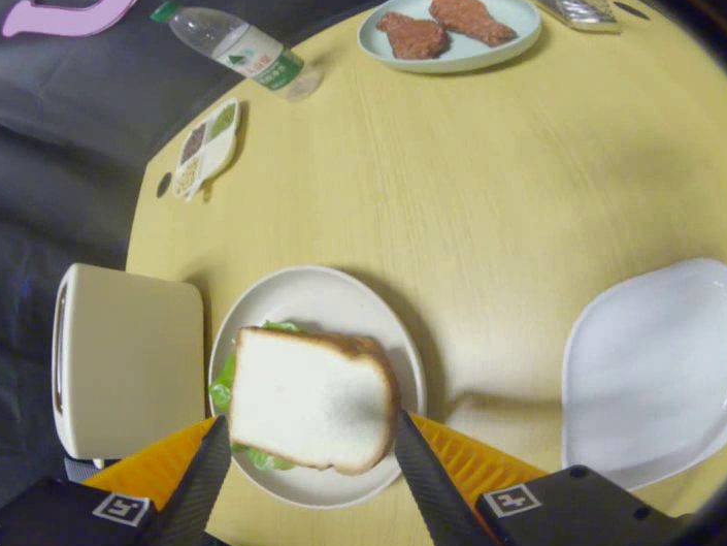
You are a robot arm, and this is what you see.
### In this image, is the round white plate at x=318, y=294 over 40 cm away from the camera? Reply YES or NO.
NO.

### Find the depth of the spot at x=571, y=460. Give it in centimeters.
Approximately 14.0 cm.

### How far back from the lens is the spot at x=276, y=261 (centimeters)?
Approximately 32.2 cm.

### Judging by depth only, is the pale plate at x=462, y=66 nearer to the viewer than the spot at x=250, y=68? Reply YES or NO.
YES.

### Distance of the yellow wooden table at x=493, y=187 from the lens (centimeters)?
Approximately 22.7 cm.

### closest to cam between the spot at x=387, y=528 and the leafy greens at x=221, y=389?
The spot at x=387, y=528.

